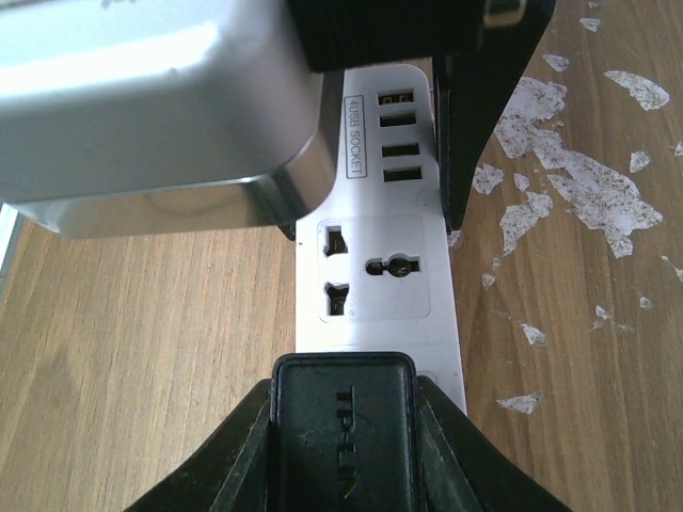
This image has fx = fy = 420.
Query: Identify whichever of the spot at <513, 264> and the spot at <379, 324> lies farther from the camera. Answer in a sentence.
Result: Checking the spot at <513, 264> against the spot at <379, 324>, the farther from the camera turns out to be the spot at <513, 264>.
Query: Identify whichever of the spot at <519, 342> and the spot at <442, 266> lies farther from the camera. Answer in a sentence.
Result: Checking the spot at <519, 342> against the spot at <442, 266>, the farther from the camera turns out to be the spot at <519, 342>.
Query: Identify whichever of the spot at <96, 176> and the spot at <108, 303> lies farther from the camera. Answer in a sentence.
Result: Checking the spot at <96, 176> against the spot at <108, 303>, the farther from the camera turns out to be the spot at <108, 303>.
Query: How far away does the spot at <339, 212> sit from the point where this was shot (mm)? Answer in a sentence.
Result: The range from the camera to the spot at <339, 212> is 138 mm.
